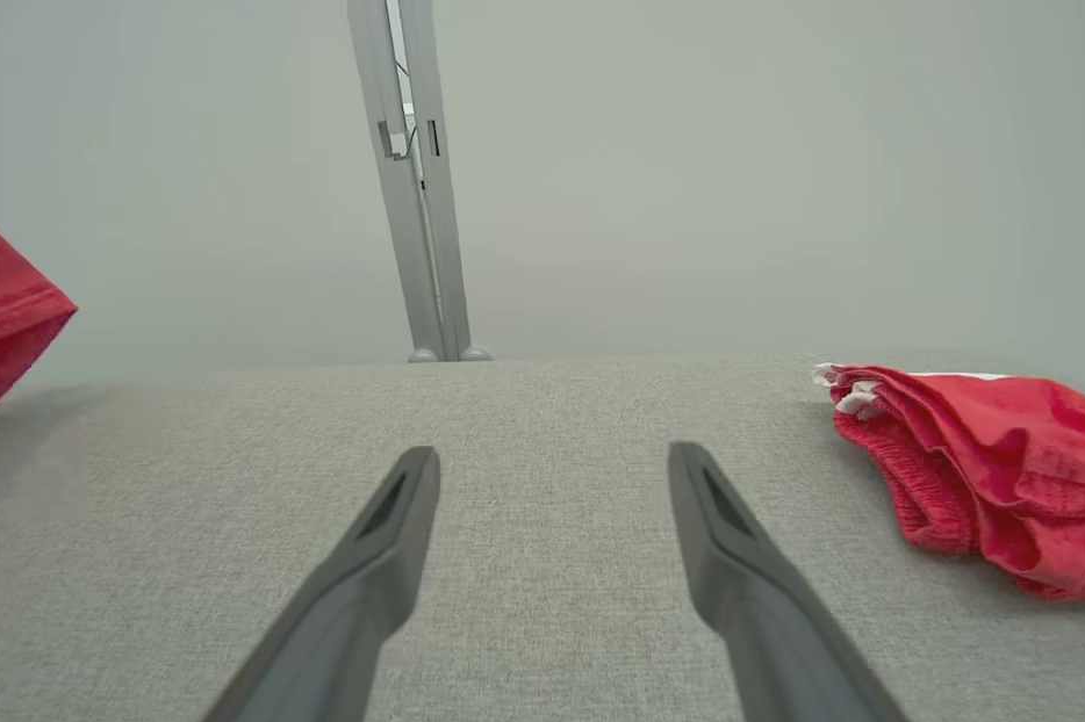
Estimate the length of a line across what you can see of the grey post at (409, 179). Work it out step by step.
True size ≈ 8.0 cm
Endpoints: (381, 184), (451, 174)
Apparent size = √((451 - 381)² + (184 - 174)²) = 71 px
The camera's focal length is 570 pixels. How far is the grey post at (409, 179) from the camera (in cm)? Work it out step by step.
Distance from the camera = focal length · true size / apparent size = 570 · 8.0 / 71 = 64.2 cm
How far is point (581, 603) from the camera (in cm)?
22.8
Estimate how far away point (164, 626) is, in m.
0.228
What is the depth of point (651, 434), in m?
0.324
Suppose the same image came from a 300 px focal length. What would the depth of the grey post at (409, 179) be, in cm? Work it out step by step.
Distance from the camera = focal length · true size / apparent size = 300 · 8.0 / 71 = 33.8 cm
